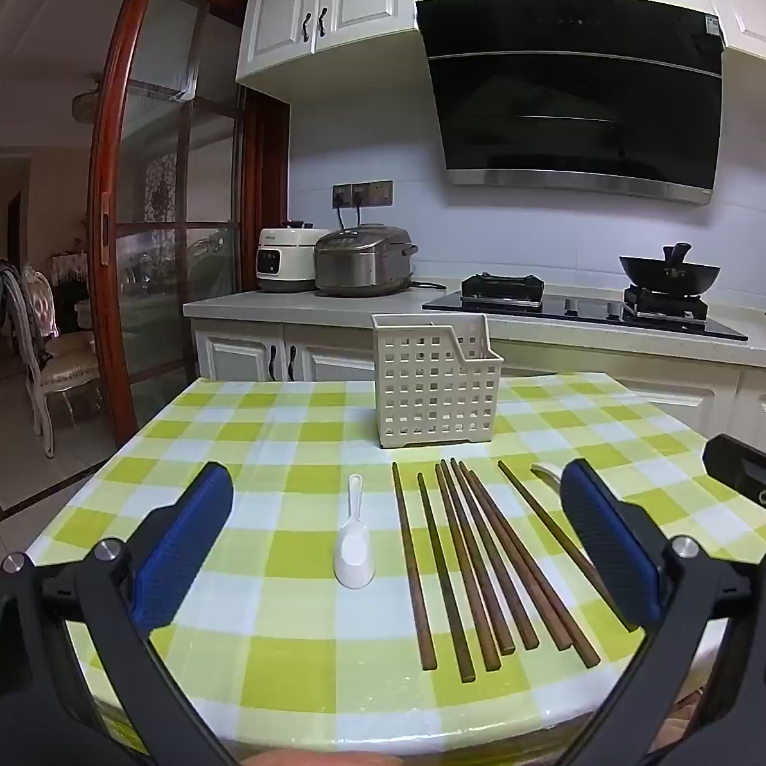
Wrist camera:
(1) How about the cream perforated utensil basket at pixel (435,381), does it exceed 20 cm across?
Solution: no
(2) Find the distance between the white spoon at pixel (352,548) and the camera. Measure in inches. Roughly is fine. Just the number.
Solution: 11
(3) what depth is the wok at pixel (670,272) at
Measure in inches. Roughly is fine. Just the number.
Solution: 31
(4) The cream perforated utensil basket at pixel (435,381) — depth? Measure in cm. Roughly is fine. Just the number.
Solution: 45
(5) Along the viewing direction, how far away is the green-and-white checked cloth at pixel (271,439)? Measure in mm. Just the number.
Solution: 481
